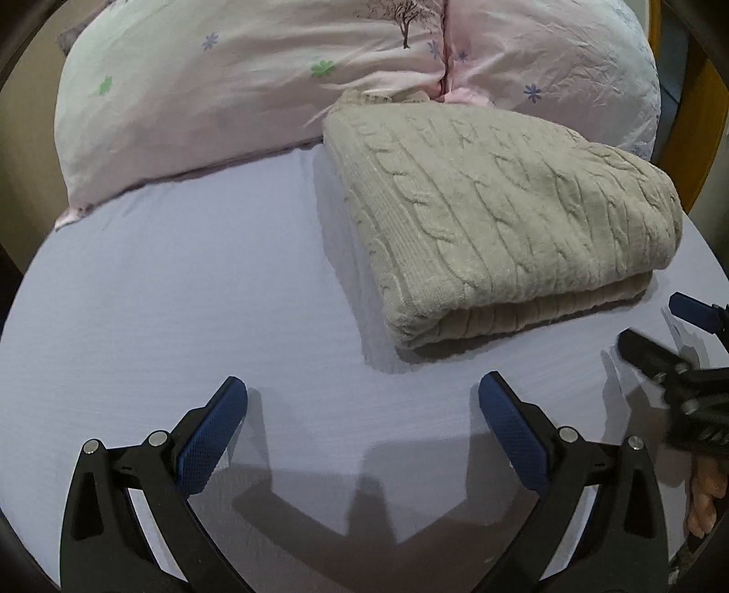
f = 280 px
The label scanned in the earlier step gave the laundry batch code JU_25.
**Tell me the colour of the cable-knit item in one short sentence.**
The cable-knit item is beige.

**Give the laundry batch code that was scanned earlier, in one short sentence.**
The laundry batch code was JU_25.

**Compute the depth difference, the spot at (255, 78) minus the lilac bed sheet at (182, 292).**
2.8 cm, approximately.

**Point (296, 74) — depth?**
Point (296, 74) sits about 18.8 cm away.

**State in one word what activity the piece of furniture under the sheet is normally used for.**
Sleeping

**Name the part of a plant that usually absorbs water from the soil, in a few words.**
The roots

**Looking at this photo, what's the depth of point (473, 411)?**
11.0 cm.

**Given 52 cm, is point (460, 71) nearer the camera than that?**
yep

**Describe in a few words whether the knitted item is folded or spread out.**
Folded up

